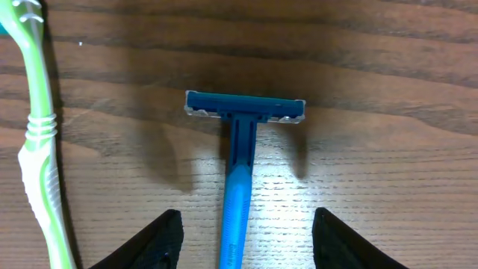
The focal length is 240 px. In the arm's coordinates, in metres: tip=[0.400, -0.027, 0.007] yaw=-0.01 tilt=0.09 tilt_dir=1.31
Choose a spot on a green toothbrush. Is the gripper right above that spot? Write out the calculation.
Green toothbrush: at (37, 142)
Spot straight below the gripper: (238, 220)
Offset right in the image ≈ -0.075 m
Offset up in the image ≈ 0.030 m
Image right, in the arm's axes = (cos(yaw), sin(yaw)) = (cos(-0.01), sin(-0.01)) = (1.000, -0.010)
Image up, in the arm's axes = (-sin(yaw), cos(yaw)) = (0.010, 1.000)
Move = offset right × image right + offset up × image up = -0.075 × (1.000, -0.010) + 0.030 × (0.010, 1.000) = (-0.075, 0.031) m
New position = tip + move = (0.400, -0.027) + (-0.075, 0.031) = (0.325, 0.004) m
Length of the move = √((-0.075)² + 0.031²) = 0.081 m
Lined up (within 0.02 m)? 0.081 ≥ 0.02, so no
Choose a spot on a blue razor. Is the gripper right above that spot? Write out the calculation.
Blue razor: at (239, 180)
Spot straight below the gripper: (238, 220)
Offset right in the image ≈ 0.001 m
Offset up in the image ≈ 0.019 m
Image right, in the arm's axes = (cos(yaw), sin(yaw)) = (cos(-0.01), sin(-0.01)) = (1.000, -0.010)
Image up, in the arm's axes = (-sin(yaw), cos(yaw)) = (0.010, 1.000)
Move = offset right × image right + offset up × image up = 0.001 × (1.000, -0.010) + 0.019 × (0.010, 1.000) = (0.001, 0.019) m
New position = tip + move = (0.400, -0.027) + (0.001, 0.019) = (0.401, -0.008) m
Length of the move = √(0.001² + 0.019²) = 0.019 m
Lined up (within 0.02 m)? 0.019 < 0.02, so yes
